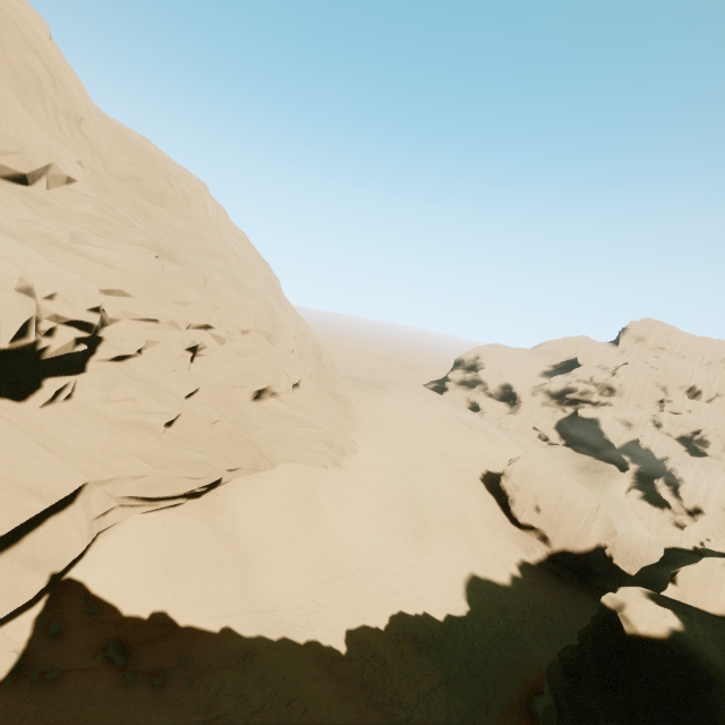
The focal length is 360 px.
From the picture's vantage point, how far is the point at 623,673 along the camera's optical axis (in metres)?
7.66

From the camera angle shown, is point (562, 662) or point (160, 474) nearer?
point (562, 662)

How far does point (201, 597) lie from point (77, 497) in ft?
20.5

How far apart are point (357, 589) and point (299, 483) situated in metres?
6.50

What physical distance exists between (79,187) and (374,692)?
86.3 ft

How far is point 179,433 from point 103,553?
5172 mm

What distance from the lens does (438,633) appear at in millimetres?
18625

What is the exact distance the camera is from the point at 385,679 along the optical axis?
50.4 ft

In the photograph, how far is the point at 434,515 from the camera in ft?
88.2

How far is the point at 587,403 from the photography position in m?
63.5

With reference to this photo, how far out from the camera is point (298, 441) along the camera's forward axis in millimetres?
23891

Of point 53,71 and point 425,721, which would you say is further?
point 53,71

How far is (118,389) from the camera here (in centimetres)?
1452

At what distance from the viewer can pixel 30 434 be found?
35.2 ft

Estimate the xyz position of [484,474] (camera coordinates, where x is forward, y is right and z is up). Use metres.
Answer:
(36.41, 12.23, -11.21)

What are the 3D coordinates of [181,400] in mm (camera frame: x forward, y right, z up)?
(17078, -8512, -1788)

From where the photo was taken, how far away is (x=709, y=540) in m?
19.3

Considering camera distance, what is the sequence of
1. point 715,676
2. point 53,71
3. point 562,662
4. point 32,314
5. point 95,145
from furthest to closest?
point 95,145
point 53,71
point 32,314
point 562,662
point 715,676

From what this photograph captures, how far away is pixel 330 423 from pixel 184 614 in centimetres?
1750

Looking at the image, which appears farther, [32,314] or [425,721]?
[425,721]

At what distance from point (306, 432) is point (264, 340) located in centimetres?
699

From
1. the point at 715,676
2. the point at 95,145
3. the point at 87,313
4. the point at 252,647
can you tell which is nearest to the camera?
the point at 715,676

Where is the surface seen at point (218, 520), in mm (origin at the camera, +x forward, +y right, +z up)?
(16859, -6717, -7350)
